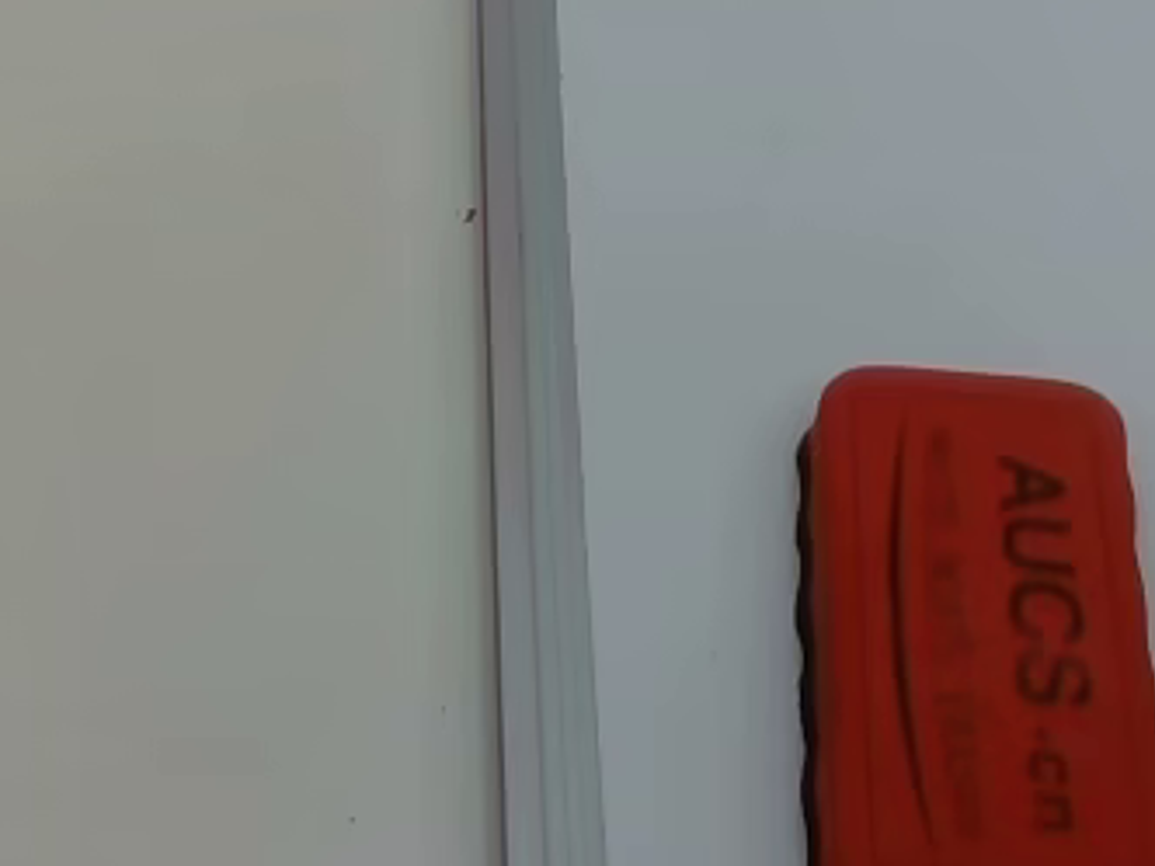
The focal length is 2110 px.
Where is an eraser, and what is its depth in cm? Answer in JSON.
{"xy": [996, 662], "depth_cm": 37.3}
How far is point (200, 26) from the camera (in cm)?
49.3
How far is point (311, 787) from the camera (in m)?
0.382
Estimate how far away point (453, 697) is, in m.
0.393
